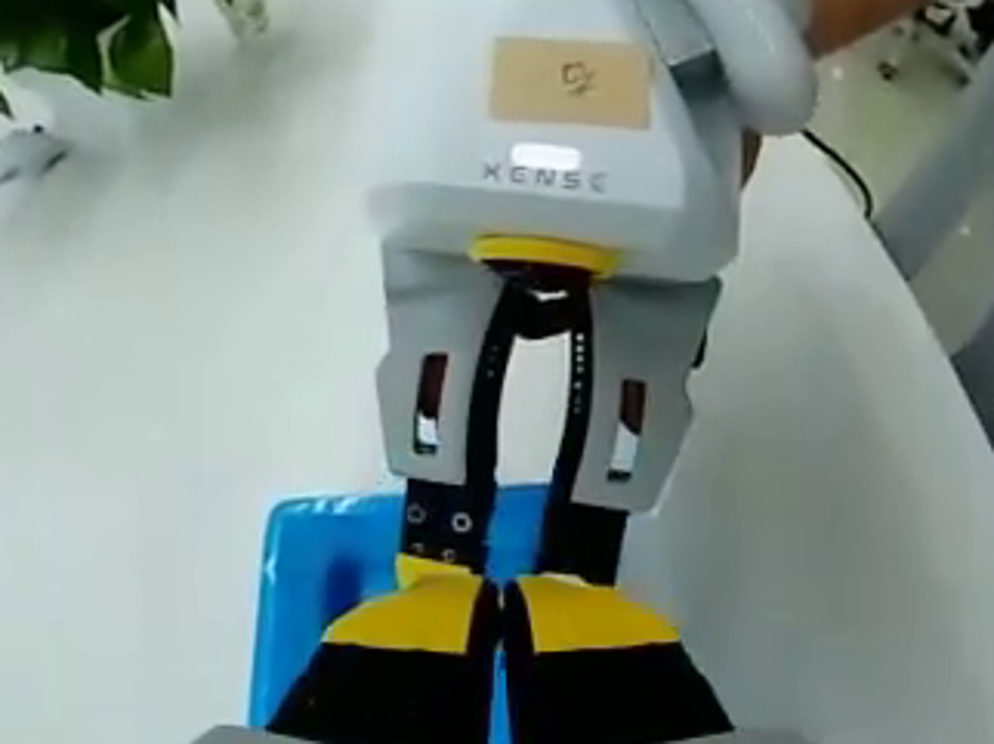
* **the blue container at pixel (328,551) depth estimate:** 26 centimeters
